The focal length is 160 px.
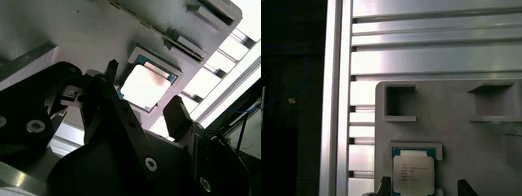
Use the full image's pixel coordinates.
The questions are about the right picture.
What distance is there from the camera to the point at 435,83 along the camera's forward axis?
0.188m

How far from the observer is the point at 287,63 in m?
1.045

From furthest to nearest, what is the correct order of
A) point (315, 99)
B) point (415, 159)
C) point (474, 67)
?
point (315, 99)
point (474, 67)
point (415, 159)

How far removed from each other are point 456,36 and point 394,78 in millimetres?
92

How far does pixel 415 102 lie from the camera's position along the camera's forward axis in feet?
0.616

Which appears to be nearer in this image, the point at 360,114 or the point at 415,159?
the point at 415,159

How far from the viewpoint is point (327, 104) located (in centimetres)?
20.1

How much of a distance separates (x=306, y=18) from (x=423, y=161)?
1.230 m

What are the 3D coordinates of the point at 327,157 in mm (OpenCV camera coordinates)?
(-78, 71, 196)

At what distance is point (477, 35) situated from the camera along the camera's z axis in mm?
195

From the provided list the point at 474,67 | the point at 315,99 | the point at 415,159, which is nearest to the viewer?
the point at 415,159

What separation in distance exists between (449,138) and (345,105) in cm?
12.9

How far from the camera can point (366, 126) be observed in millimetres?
197

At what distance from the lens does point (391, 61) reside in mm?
202

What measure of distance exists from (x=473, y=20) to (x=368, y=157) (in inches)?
8.32

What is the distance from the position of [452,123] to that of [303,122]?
1.036m

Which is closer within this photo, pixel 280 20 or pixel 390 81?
pixel 390 81

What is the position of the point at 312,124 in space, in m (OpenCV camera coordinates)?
(-0.488, 0.152, 0.999)

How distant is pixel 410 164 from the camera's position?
17.2cm

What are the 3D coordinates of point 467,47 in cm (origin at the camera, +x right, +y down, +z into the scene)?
(9.3, -6.3, 19.5)

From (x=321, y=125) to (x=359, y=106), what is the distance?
2.08 inches

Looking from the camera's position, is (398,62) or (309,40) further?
(309,40)

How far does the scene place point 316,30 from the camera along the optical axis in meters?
1.046
